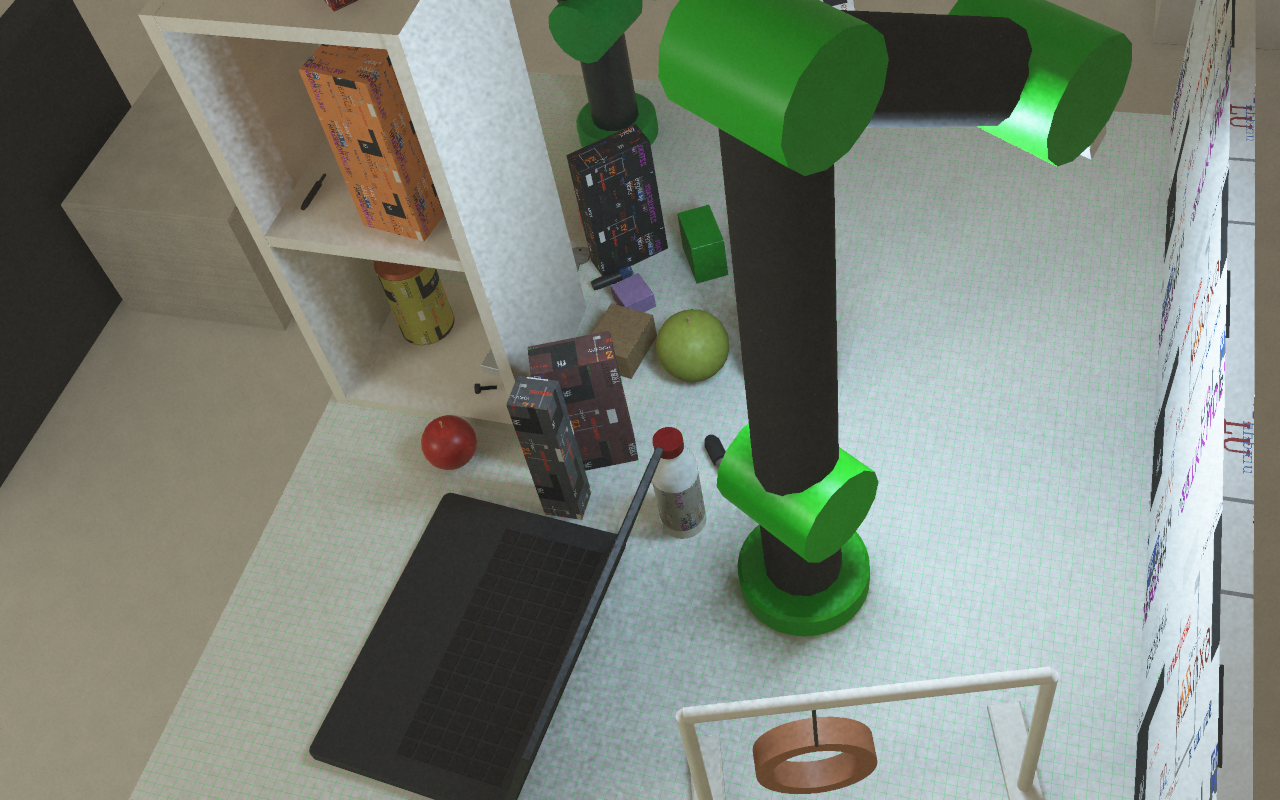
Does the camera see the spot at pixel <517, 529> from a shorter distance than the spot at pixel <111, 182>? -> yep
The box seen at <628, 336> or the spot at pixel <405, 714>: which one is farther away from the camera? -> The more distant is the box seen at <628, 336>.
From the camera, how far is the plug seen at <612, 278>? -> Somewhere near 1.63 metres.
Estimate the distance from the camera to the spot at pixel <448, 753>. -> Around 1.27 metres.
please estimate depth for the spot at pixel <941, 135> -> Estimated at 1.72 metres.
